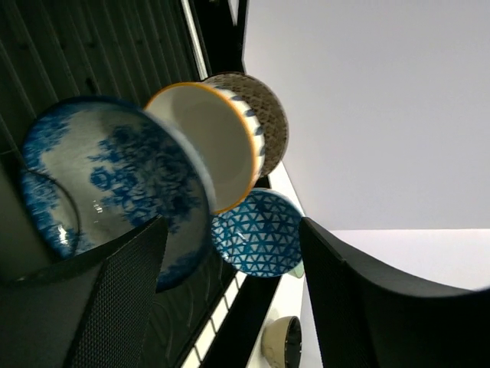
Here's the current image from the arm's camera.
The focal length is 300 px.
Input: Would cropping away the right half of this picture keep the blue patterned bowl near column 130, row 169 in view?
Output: yes
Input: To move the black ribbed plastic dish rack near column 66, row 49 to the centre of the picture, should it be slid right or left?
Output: right
